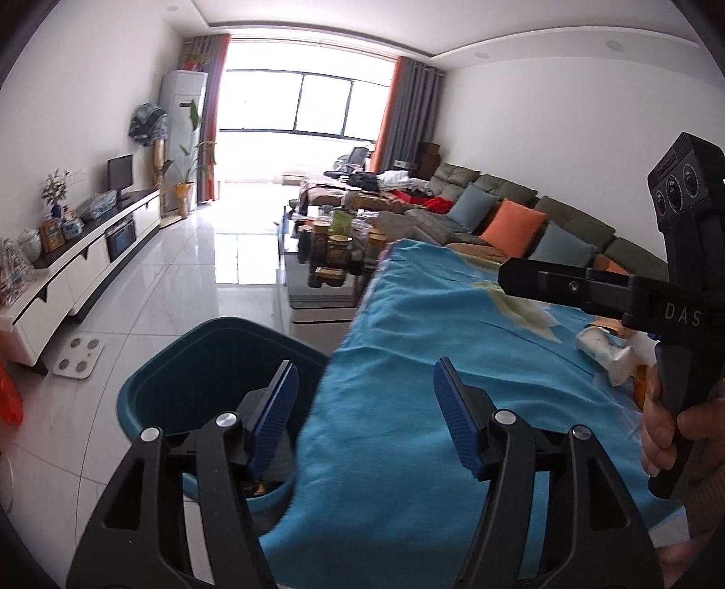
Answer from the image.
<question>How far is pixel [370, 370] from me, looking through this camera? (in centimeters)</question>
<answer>About 19.7 centimeters</answer>
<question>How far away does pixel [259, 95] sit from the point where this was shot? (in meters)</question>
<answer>About 3.216 meters</answer>
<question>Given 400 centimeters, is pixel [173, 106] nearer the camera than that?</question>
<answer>Yes</answer>
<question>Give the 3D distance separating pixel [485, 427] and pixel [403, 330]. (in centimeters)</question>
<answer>About 17.1 centimeters</answer>
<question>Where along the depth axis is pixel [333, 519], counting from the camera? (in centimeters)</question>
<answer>About 9.6 centimeters</answer>
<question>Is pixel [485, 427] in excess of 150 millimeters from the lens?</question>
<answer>No</answer>
